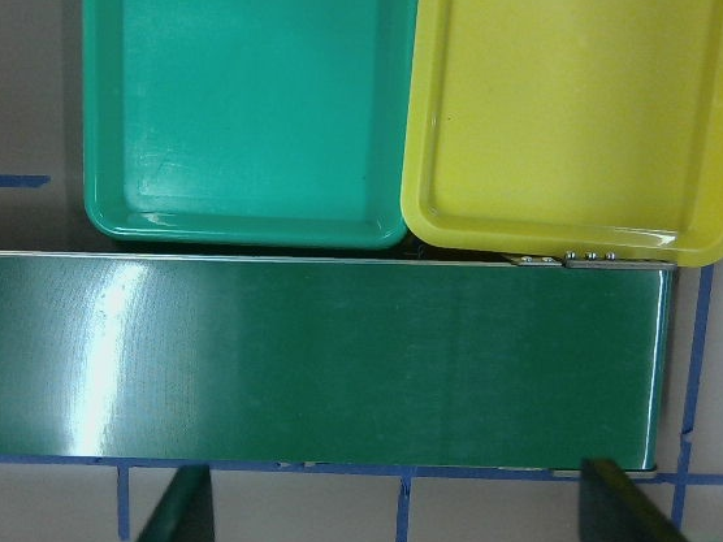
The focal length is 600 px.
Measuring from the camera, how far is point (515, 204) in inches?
19.23

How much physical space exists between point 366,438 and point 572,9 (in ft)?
1.19

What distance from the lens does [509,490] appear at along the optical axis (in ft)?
1.74

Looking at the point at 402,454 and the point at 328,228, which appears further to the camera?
the point at 328,228

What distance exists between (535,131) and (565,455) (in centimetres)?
24.7

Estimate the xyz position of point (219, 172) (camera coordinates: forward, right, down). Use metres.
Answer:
(0.480, -0.114, -0.079)

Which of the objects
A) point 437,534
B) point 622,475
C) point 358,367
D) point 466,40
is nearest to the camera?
point 622,475

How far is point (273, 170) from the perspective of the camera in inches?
18.94

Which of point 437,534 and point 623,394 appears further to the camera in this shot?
point 437,534

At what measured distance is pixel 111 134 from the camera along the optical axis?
46.5 centimetres

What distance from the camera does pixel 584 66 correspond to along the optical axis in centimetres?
47.2

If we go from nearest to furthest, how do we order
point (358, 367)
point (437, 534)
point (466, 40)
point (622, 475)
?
point (622, 475)
point (358, 367)
point (466, 40)
point (437, 534)

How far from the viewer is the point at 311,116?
1.558 feet

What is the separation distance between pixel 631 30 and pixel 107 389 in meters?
0.48

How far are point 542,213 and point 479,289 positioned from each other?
4.17 inches

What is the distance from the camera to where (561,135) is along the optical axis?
1.577ft

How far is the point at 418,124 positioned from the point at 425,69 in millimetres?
40

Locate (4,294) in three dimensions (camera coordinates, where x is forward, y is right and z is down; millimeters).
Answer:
(427, -256, 17)

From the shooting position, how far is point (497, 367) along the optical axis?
1.437 feet

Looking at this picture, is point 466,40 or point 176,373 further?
point 466,40

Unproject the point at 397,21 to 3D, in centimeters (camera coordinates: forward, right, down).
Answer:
(45.7, 2.7, -19.0)

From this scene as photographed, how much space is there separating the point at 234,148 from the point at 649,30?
1.102ft

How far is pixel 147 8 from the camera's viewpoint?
1.504ft
